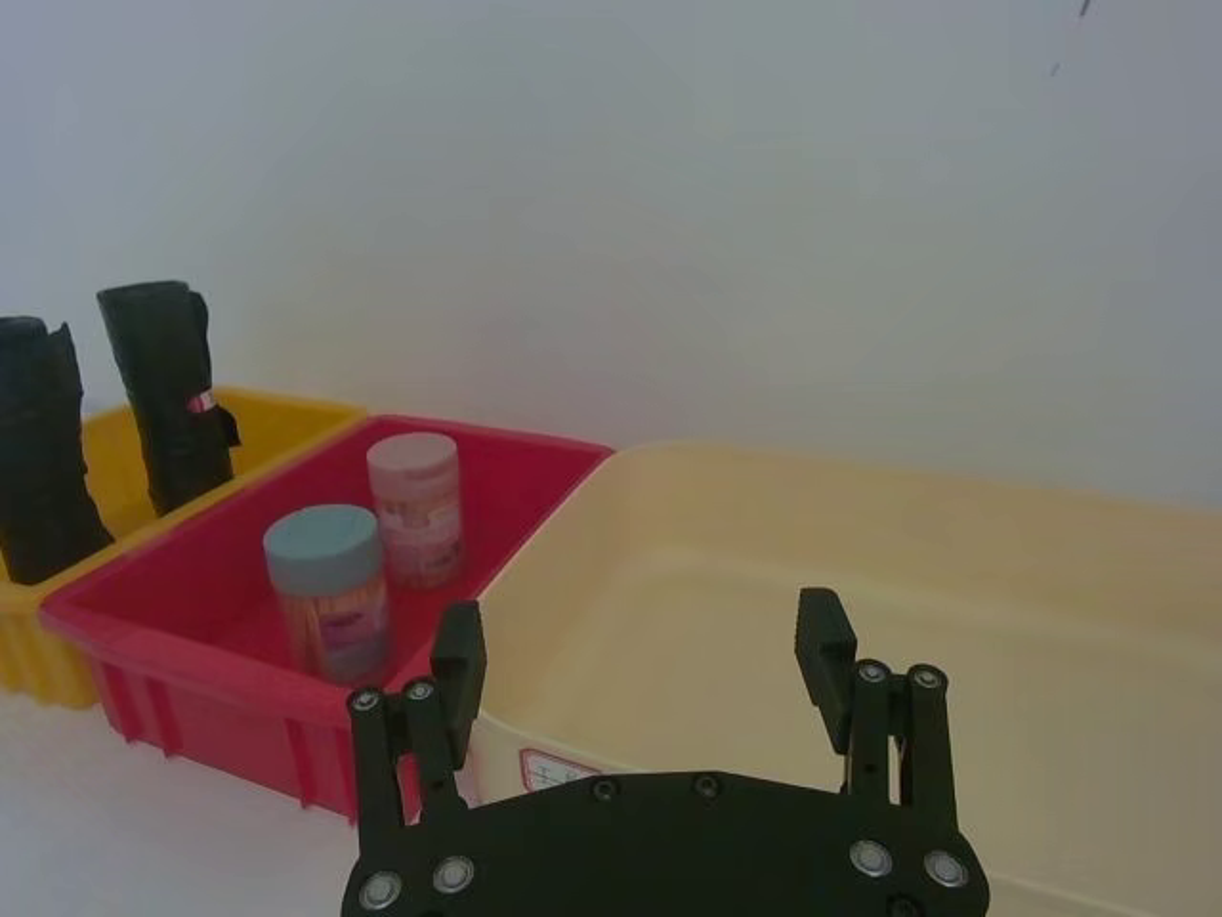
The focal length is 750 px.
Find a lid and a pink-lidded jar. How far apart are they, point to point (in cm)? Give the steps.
Lid: pixel (325, 549), depth: about 32.2 cm
Pink-lidded jar: pixel (413, 467), depth: about 40.0 cm
Gap in the image plane: about 3.9 cm
Depth gap = 40.0 - 32.2 = 7.8 cm
Straight-line distance = sqrt(gap in the image plane^2 + depth gap^2) = sqrt(3.9^2 + 7.8^2) = 8.7 cm
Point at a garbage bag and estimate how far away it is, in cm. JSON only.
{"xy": [155, 319], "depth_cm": 42.8}
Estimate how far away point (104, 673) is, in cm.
31.0
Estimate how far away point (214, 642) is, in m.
0.387
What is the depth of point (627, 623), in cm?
40.5
